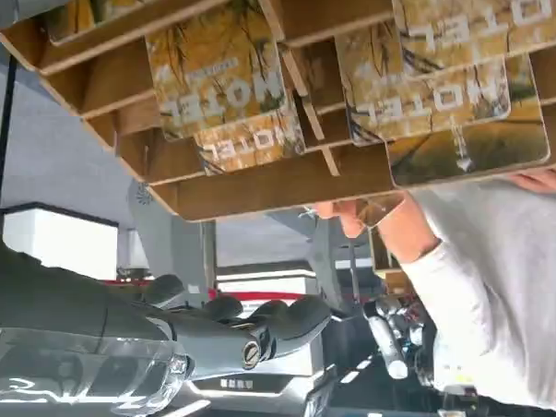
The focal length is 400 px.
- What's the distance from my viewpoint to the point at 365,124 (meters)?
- about 0.159 meters
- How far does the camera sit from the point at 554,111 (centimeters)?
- about 18.2 centimeters
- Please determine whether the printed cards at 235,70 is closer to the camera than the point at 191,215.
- yes
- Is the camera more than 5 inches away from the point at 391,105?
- yes
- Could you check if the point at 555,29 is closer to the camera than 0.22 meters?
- yes
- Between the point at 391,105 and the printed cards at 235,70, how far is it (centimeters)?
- about 6.0 centimeters
